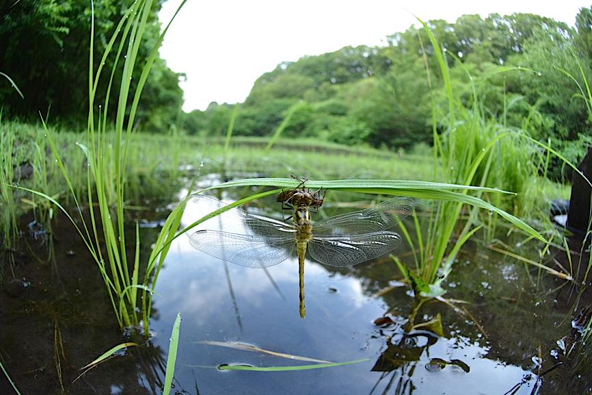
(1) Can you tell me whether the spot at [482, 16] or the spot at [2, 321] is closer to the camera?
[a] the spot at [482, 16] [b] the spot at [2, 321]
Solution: b
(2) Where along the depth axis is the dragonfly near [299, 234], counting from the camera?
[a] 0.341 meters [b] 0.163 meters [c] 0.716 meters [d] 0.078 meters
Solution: b
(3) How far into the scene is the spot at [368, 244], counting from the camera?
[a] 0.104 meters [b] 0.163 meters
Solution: b
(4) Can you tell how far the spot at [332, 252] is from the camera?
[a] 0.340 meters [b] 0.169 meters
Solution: b
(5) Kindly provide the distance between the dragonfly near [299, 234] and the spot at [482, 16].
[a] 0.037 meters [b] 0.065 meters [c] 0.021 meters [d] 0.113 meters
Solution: d
